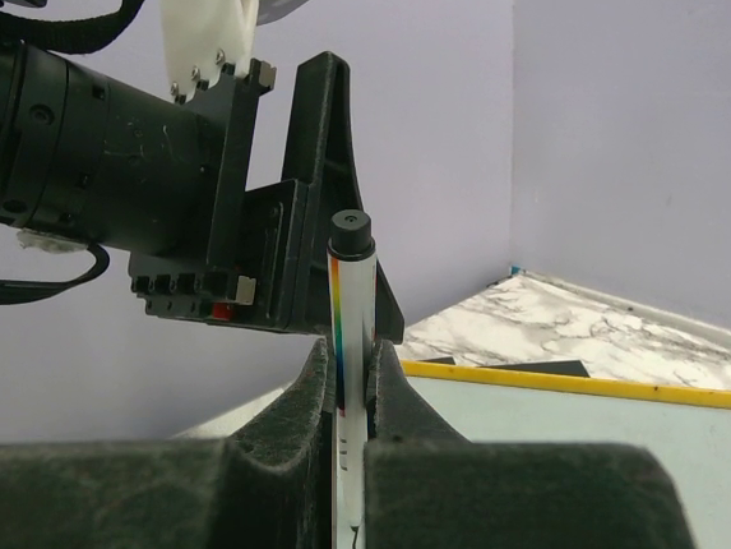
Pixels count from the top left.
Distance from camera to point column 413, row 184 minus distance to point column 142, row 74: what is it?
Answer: 19.7 cm more distance.
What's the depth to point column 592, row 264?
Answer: I'd say 64.3 cm.
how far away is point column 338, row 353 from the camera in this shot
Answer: Maybe 12.6 cm.
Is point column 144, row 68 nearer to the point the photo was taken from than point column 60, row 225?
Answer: No.
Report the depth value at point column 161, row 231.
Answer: It's 17.5 cm away.
